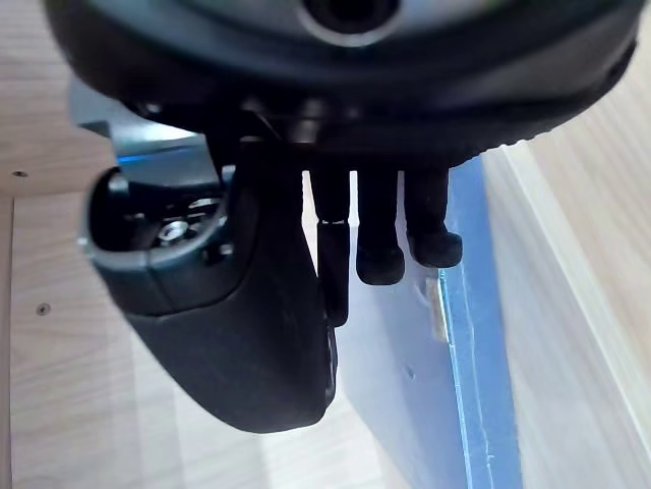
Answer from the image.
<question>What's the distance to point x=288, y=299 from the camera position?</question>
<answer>The camera's distance to point x=288, y=299 comes out to 6.5 cm.</answer>
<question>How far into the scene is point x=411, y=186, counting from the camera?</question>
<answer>The photo places point x=411, y=186 at a depth of 12.9 cm.</answer>
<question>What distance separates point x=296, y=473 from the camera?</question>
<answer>The camera's distance to point x=296, y=473 comes out to 36.7 cm.</answer>
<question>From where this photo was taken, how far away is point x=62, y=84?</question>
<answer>The distance between the lens and point x=62, y=84 is 28.3 cm.</answer>
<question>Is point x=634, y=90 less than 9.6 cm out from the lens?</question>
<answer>No</answer>
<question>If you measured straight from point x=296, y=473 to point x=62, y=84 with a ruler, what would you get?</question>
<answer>The straight-line distance between point x=296, y=473 and point x=62, y=84 is 47.8 cm.</answer>
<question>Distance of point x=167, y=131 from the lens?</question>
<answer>The scene depth at point x=167, y=131 is 4.7 cm.</answer>
